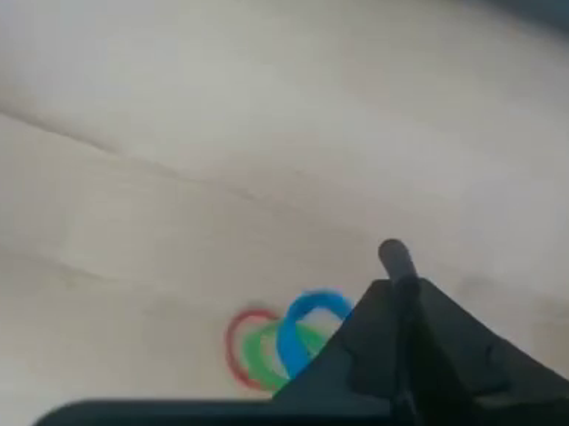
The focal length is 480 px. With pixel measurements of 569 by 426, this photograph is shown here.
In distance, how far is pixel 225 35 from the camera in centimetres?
18.6

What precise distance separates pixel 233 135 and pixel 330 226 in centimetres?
5.2

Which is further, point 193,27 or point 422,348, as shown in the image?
point 193,27

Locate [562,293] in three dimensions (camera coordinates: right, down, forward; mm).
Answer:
(119, 34, 191)

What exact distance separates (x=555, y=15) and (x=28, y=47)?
20.0 cm

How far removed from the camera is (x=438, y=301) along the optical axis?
0.293 feet

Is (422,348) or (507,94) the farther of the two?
(507,94)

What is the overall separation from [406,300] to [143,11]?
15.3cm

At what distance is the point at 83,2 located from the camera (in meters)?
0.187

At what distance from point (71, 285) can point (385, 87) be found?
5.72 inches

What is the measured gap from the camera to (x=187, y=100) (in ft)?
0.618

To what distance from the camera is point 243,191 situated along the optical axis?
19.0 cm

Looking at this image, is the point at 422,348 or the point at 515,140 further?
the point at 515,140

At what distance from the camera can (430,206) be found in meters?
0.189

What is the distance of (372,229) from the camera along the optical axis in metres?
0.190

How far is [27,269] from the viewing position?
7.63 inches

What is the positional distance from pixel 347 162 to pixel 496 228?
0.068 metres

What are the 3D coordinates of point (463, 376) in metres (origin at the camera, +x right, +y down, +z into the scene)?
(0.024, 0.022, 0.061)

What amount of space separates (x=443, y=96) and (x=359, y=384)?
153mm

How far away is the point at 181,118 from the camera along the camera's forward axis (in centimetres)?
18.9

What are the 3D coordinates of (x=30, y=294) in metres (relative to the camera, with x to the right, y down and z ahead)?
(-0.097, 0.032, 0.194)
